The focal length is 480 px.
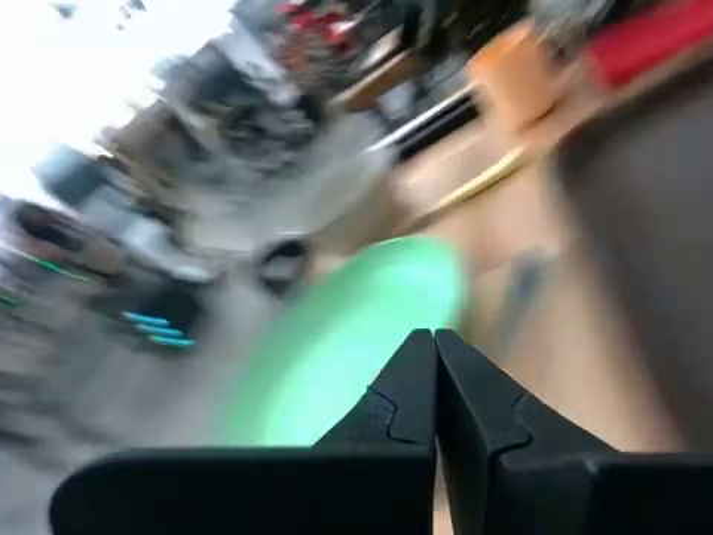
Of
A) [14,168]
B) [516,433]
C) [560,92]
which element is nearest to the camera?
[516,433]

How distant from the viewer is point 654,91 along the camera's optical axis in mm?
403

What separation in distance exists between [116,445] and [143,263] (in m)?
1.362

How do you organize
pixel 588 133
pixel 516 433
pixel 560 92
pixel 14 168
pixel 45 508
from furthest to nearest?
1. pixel 14 168
2. pixel 45 508
3. pixel 560 92
4. pixel 588 133
5. pixel 516 433

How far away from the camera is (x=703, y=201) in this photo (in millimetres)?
292

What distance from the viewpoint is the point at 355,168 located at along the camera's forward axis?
0.675m

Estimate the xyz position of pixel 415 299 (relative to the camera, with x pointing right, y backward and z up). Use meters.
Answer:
(0.054, -0.431, -0.029)

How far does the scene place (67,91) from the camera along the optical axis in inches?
145.13

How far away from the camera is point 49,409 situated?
344.1 cm

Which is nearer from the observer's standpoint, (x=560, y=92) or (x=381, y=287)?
(x=381, y=287)

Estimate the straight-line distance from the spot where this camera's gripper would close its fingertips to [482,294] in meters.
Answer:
0.284

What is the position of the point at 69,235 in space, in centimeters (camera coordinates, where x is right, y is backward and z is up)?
(-206.5, -362.9, 23.1)

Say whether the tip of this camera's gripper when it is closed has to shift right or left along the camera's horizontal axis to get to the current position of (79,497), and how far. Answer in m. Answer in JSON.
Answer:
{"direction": "left", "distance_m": 0.039}

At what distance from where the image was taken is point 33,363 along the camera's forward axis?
344.1 centimetres

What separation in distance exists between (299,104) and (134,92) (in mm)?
1280

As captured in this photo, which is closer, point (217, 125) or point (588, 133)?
point (588, 133)

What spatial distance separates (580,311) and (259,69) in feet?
13.900

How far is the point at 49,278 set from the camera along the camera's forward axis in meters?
3.545

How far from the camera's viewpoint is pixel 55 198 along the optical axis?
364.5 cm

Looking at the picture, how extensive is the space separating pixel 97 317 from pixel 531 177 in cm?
383.7

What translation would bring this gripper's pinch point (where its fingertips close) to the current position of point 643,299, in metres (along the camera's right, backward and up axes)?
(0.150, -0.160, 0.001)

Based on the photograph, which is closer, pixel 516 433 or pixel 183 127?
pixel 516 433

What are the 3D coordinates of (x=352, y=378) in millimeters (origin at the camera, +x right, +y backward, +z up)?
(-2, -412, -94)

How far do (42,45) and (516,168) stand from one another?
419.5 centimetres

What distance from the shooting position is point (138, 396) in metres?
3.625

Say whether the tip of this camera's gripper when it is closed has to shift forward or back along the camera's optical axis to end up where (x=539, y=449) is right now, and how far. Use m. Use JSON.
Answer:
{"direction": "back", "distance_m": 0.052}

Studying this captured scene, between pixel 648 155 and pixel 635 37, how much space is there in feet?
0.810
